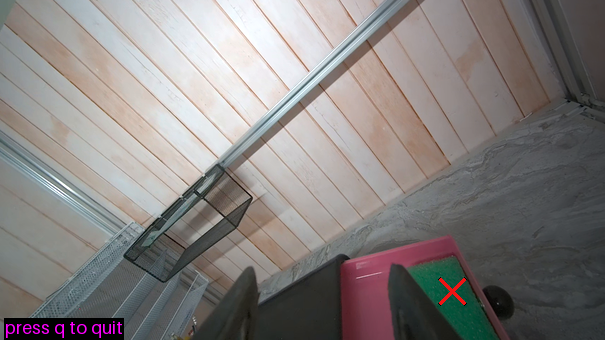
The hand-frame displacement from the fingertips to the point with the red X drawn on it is 14.9 cm to the right, 18.3 cm down and 11.7 cm forward.
